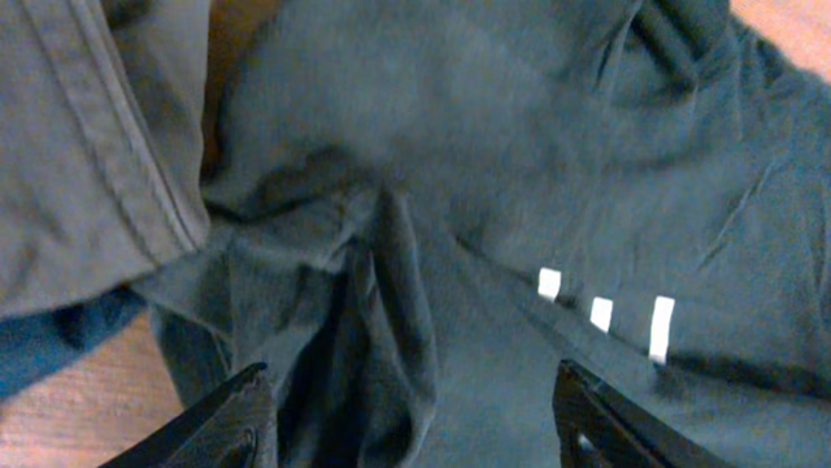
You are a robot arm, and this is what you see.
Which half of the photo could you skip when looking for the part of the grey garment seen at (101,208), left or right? right
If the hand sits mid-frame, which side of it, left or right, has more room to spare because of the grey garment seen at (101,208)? right
